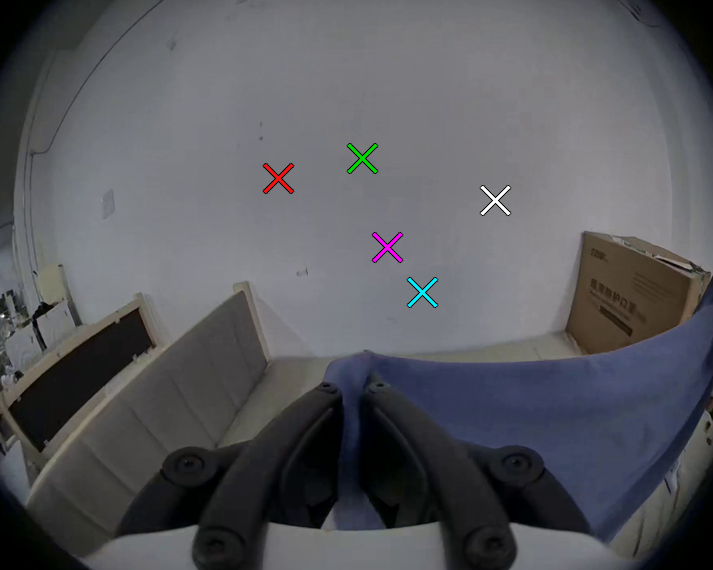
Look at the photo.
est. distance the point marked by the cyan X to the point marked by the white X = 0.455 m.
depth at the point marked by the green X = 0.711 m.
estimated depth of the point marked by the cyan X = 0.864 m.
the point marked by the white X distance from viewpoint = 0.708 m.
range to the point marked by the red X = 0.761 m.
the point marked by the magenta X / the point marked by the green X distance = 0.332 m.
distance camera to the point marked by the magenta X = 0.817 m.
